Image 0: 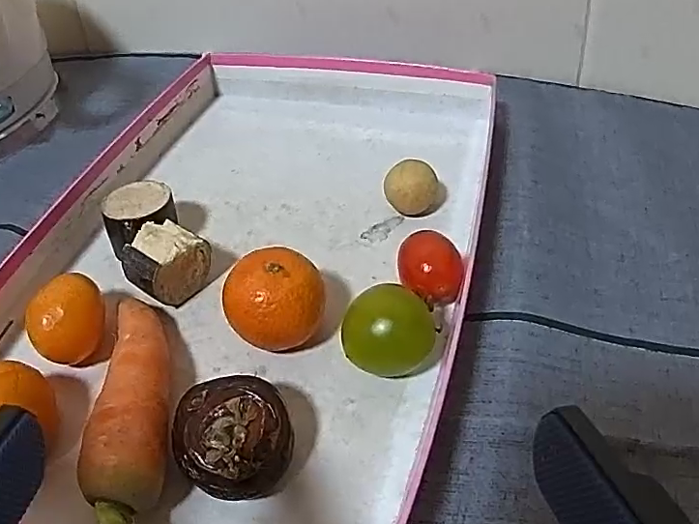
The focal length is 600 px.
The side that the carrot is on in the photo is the left.
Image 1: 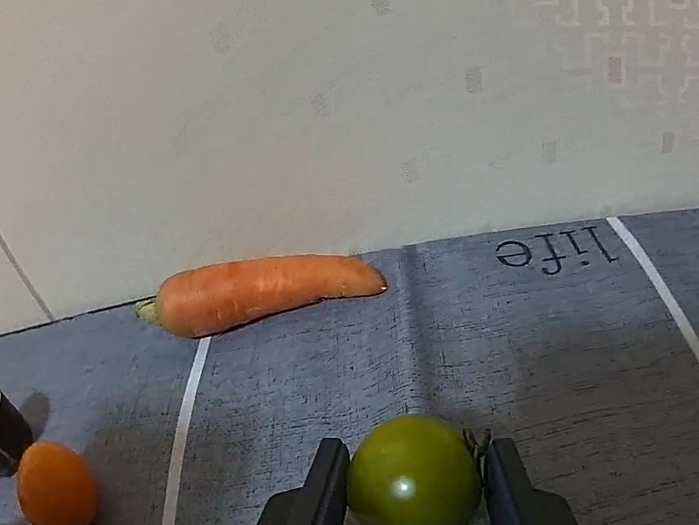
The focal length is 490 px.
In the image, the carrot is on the left.
